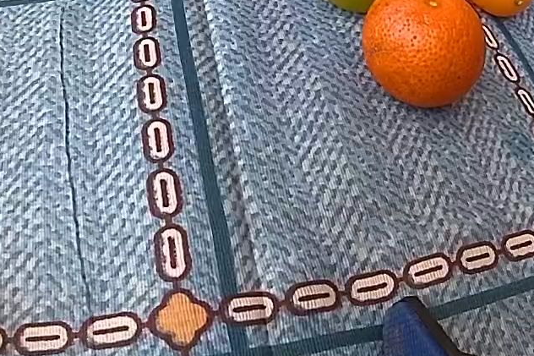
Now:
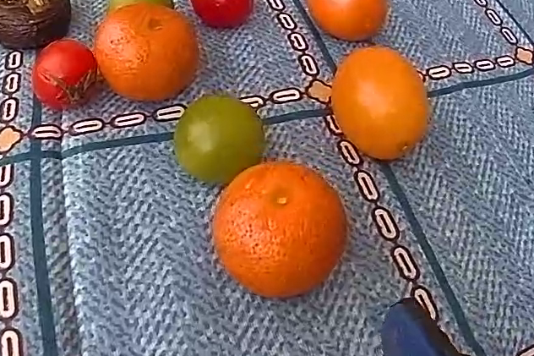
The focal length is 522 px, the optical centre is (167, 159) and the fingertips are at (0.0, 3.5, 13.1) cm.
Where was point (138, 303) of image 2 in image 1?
[290, 104]
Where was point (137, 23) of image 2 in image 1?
out of view
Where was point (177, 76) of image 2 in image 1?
out of view
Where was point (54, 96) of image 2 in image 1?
out of view
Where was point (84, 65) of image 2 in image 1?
out of view
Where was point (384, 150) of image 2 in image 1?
[501, 6]
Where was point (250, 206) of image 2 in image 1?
[405, 5]
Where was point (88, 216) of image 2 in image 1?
[232, 27]
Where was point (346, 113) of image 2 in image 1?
out of view
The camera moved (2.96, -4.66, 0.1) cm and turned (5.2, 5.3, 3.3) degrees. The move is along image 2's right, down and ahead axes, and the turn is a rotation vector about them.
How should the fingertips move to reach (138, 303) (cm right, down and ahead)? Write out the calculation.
Match in image 1: (290, 104)
Lens distortion: small
With the camera's turn undone = (290, 104) rotated by (-5.2, -5.3, -3.3) degrees = (237, 147)
Shift in y = 147 - 303 = -156 px
Pixels from centre = 147 - 159 = -12 px
Depth = (focal length * move down - pixels from centre * move ahead) / shift = (522 * (-4.66) - (-12) * 0.1) / (-156) = (-2432.52 - (-1.2)) / (-156) = -2431.32 / (-156) = 15.6 cm
Right of the camera = (x - centre x) * depth / focal length = (138 - 167) * 15.6 / 522 = -0.9 cm
Down from the camera = (y - centre y) * depth / focal length = (303 - 159) * 15.6 / 522 = 4.3 cm
Offset = (right, down, depth) - fingertips = (-0.9, 4.3, 15.6) - (0.0, 3.5, 13.1) = (-0.9, 0.8, 2.5) cm
Between the fingers? no
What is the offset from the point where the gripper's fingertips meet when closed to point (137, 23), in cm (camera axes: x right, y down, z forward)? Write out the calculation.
Match in image 1: out of view, so can't triangulate
Depth ≈ 18.2 cm
Right of the camera ≈ -1.1 cm
Down from the camera ≈ -4.9 cm
Offset = (right, down, depth) - fingertips = (-1.1, -4.9, 18.2) - (0.0, 3.5, 13.1) = (-1.1, -8.4, 5.1) cm
Between the fingers? no
